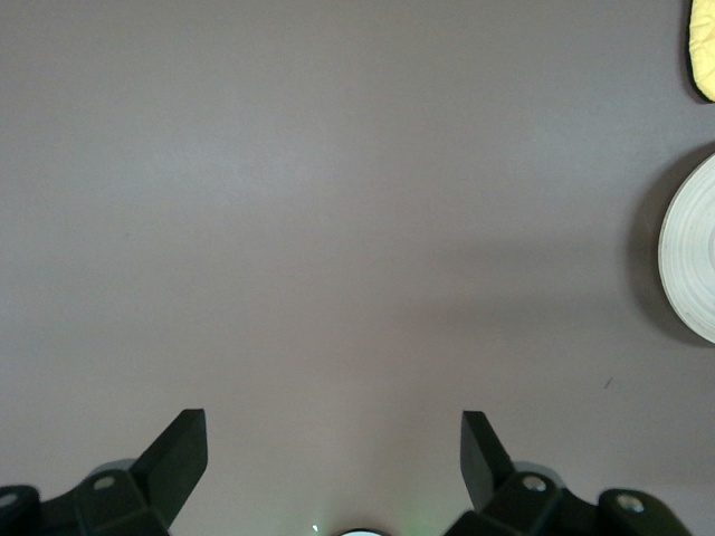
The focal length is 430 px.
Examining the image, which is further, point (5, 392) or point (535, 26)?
point (5, 392)

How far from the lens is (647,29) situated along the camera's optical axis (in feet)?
1.869

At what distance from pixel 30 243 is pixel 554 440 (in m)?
0.849

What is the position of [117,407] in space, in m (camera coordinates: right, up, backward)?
(-0.383, -0.212, -0.677)

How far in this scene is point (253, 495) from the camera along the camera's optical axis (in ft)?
2.287

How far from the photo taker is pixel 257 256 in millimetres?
632

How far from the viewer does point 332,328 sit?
647 millimetres

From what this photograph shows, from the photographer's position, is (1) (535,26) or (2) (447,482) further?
(2) (447,482)

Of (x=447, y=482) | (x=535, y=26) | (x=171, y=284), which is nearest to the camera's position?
(x=535, y=26)

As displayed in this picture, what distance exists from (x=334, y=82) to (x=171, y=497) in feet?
1.861

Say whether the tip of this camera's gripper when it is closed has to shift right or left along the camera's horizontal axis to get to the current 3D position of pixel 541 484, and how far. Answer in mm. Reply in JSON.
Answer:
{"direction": "right", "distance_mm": 54}

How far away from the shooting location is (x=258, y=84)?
59.2cm

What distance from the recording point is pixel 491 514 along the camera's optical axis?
0.297ft

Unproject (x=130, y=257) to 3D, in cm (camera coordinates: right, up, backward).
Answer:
(-34.1, 2.3, -63.7)

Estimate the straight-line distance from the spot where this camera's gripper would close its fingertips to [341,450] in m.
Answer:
0.560

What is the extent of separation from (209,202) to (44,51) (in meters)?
0.300

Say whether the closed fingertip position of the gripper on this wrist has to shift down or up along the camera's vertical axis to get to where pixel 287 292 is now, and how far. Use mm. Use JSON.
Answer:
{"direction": "up", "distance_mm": 34}

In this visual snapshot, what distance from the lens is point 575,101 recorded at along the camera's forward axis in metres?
0.586

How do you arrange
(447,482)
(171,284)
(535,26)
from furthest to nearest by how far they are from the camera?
(447,482) → (171,284) → (535,26)

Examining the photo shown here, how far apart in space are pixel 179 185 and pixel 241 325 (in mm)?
222

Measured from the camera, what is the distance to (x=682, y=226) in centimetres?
58.6

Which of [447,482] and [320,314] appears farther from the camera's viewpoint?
[447,482]

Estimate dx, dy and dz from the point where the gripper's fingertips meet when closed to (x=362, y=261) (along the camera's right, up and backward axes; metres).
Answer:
(0.012, 0.078, -0.464)

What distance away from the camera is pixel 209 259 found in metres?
0.634

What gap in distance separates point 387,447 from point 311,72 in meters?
0.565

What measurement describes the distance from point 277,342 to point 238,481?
0.247m

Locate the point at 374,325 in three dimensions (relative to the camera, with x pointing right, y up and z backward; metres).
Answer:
(0.020, -0.078, -0.645)
